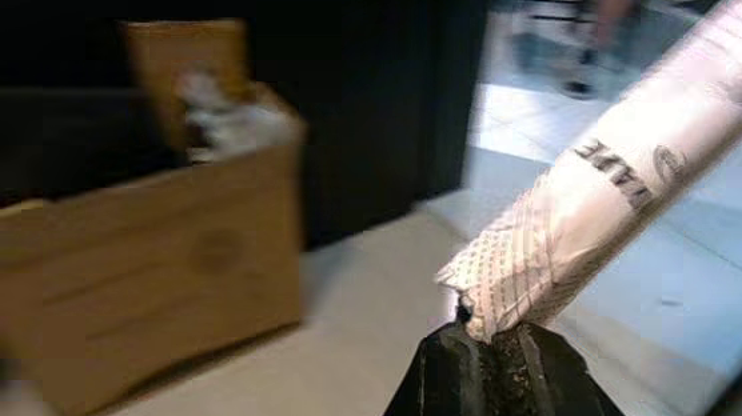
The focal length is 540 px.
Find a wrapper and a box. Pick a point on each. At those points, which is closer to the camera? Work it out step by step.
Wrapper: at (653, 148), depth: about 9.3 cm
Box: at (147, 268), depth: about 74.6 cm
Compare the depths: 9.3 < 74.6
Answer: wrapper
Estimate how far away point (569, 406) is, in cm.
7.0
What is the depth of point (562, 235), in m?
0.09
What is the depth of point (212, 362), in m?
0.91
